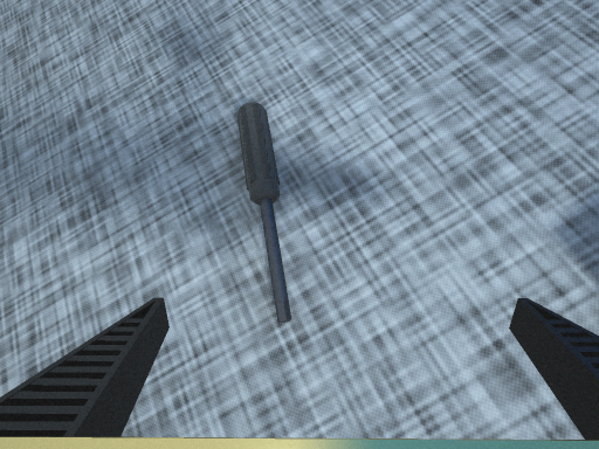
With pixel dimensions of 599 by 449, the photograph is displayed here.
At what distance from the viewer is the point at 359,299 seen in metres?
0.19

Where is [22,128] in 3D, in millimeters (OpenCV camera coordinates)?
(-237, -83, 313)

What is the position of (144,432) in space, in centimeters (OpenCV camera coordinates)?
(-8.1, 10.9, 19.1)

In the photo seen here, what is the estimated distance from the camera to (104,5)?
0.35 m

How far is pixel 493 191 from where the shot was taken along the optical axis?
19.3cm

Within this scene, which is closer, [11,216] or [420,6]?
[420,6]

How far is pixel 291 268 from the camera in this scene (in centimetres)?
20.5

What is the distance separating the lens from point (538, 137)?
19.8 cm

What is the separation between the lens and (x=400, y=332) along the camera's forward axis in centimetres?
17.9

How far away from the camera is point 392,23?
0.25m

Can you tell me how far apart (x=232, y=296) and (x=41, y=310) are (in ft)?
0.44

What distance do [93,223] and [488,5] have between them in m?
0.30

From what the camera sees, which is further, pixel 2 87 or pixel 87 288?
pixel 2 87

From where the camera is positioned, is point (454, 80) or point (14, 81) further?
point (14, 81)

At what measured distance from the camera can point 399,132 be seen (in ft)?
0.72

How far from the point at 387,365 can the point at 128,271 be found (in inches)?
6.52

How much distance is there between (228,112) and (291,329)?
158 millimetres
